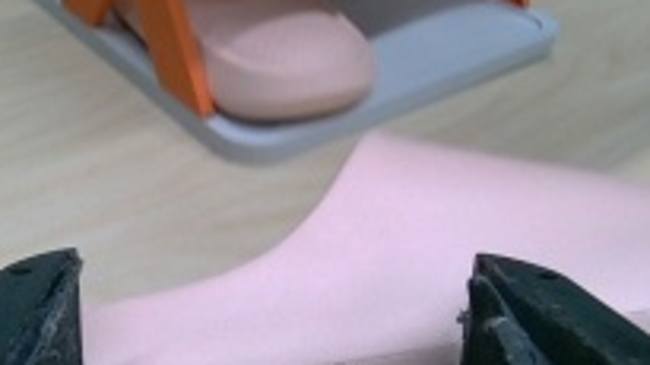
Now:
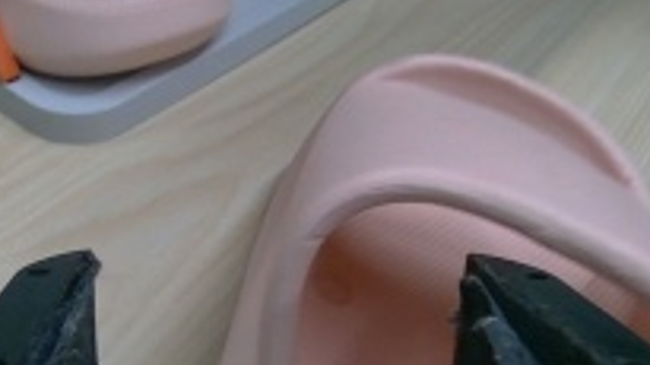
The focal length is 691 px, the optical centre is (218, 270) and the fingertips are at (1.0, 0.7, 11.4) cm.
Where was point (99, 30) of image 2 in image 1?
[274, 87]
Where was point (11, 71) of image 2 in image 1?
[208, 111]
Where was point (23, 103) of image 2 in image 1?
[213, 134]
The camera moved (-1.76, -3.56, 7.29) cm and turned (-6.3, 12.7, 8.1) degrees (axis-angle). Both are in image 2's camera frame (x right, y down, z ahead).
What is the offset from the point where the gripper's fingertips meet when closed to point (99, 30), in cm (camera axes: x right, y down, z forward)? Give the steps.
Match in image 1: (274, 87)
Lens distortion: small
Without the rotation = (274, 87) rotated by (6.3, -12.7, -8.1) degrees = (86, 5)
Disparity in y = 5 - 30 = -25 px
Pixels from centre = 5 - 270 = -265 px
Depth = (focal length * move down - pixels from centre * move ahead) / disparity = (691 * (-3.56) - (-265) * 7.29) / (-25) = (-2459.96 - (-1931.85)) / (-25) = -528.11 / (-25) = 21.1 cm
Right of the camera = (x - centre x) * depth / focal length = (99 - 218) * 21.1 / 691 = -3.6 cm
Down from the camera = (y - centre y) * depth / focal length = (30 - 270) * 21.1 / 691 = -7.3 cm
Offset = (right, down, depth) - fingertips = (-3.6, -7.3, 21.1) - (1.0, 0.7, 11.4) = (-4.6, -8.0, 9.7) cm
Between the fingers? no
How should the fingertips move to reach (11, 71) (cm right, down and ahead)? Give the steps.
Match in image 1: (208, 111)
Lens distortion: small
Without the rotation = (208, 111) rotated by (6.3, -12.7, -8.1) degrees = (19, 36)
Disparity in y = 36 - 71 = -35 px
Pixels from centre = 36 - 270 = -234 px
Depth = (focal length * move down - pixels from centre * move ahead) / disparity = (691 * (-3.56) - (-234) * 7.29) / (-35) = (-2459.96 - (-1705.86)) / (-35) = -754.1 / (-35) = 21.5 cm
Right of the camera = (x - centre x) * depth / focal length = (11 - 218) * 21.5 / 691 = -6.4 cm
Down from the camera = (y - centre y) * depth / focal length = (71 - 270) * 21.5 / 691 = -6.2 cm
Offset = (right, down, depth) - fingertips = (-6.4, -6.2, 21.5) - (1.0, 0.7, 11.4) = (-7.4, -6.9, 10.1) cm
Between the fingers? no
